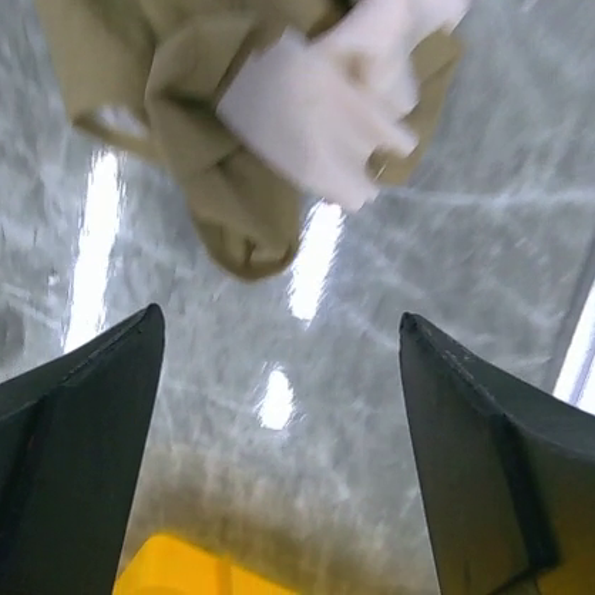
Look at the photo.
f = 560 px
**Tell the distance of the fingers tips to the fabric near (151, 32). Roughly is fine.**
Distance is 0.13 meters.

